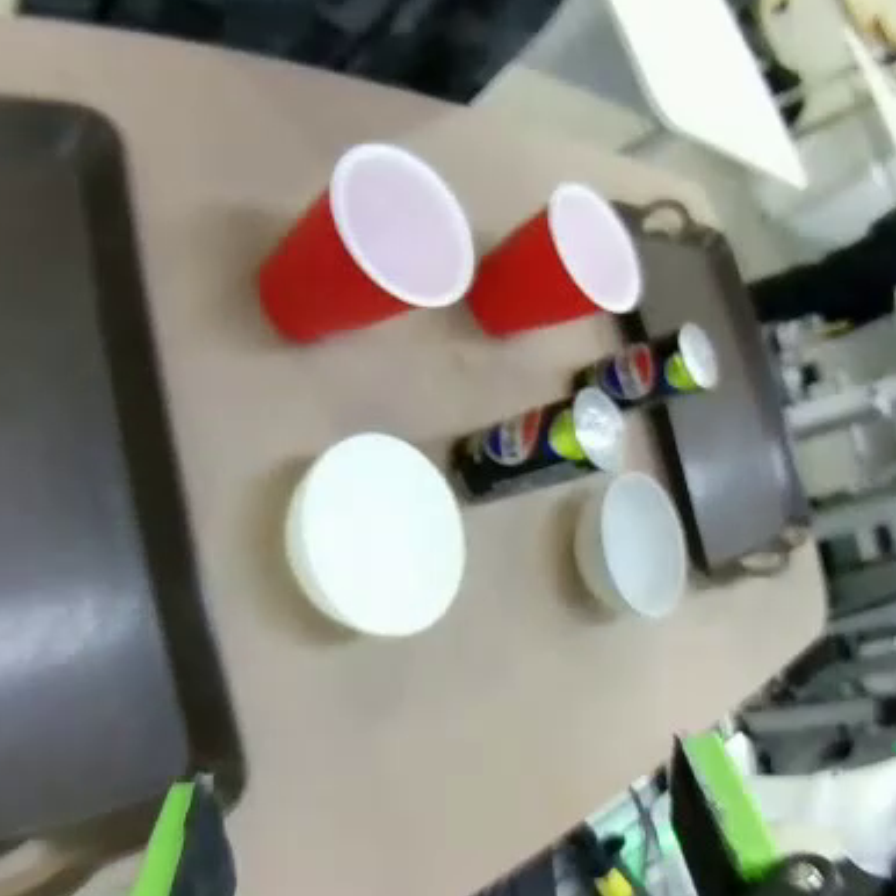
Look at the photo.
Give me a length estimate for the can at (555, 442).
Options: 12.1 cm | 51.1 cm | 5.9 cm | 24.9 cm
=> 12.1 cm
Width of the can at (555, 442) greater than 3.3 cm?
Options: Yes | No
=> Yes
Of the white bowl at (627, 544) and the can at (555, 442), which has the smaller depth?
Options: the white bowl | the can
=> the can
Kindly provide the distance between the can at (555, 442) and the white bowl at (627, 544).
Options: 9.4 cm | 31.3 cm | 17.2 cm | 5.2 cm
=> 17.2 cm
